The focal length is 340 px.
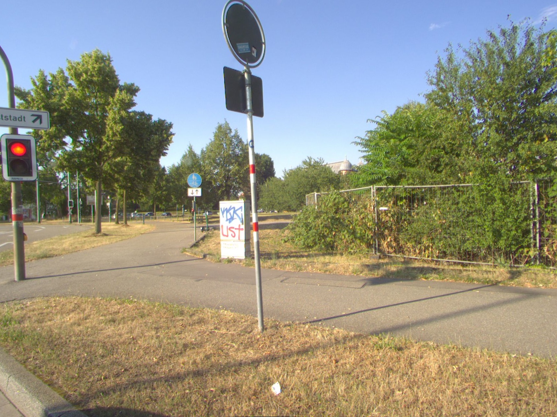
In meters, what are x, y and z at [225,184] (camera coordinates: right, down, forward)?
(-4.68, -2.01, 30.04)

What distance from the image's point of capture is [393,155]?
10.9 meters

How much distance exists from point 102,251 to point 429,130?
1120cm

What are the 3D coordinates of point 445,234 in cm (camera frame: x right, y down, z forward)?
(410, 62, 860)

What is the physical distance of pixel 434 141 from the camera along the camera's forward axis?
8952 mm

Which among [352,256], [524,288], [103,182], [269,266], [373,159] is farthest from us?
[103,182]

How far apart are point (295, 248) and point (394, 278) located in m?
5.58

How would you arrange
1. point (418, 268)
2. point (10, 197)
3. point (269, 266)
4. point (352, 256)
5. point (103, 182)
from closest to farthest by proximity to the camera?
point (418, 268), point (269, 266), point (352, 256), point (103, 182), point (10, 197)

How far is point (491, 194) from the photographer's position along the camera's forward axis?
7.94 metres

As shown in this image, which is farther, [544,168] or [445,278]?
[544,168]

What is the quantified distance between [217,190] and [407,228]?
25.1 metres

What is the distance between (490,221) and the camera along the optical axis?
7.70 m

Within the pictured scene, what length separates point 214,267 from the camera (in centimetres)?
817

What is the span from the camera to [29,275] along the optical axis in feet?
26.3

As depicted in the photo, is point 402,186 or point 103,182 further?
point 103,182

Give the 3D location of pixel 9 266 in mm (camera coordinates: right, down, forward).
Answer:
(-7599, 1589, 9329)

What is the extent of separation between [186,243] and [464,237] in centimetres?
974

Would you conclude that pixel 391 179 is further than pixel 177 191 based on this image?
No

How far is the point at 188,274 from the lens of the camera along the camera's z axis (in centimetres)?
743

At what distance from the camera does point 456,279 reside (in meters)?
6.28

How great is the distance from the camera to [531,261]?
25.4ft

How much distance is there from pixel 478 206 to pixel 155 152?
14.6 metres

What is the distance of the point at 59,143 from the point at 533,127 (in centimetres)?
1793
